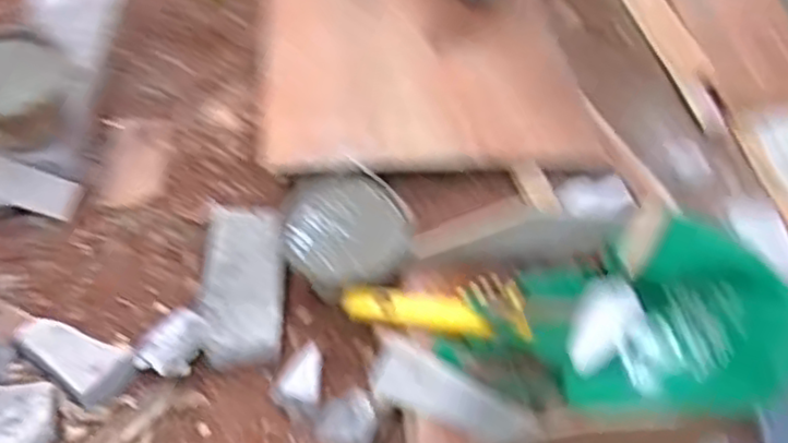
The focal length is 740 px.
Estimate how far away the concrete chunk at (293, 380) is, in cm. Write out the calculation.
Opposite edges: (311, 340), (305, 419)
Real span ≈ 14.4 cm
Span in the image = √((311 − 305)² + (419 − 340)²) = 79 px
Depth = focal length × real span ÷ span in the image = 740 × 14.4 ÷ 79 = 134.9 cm
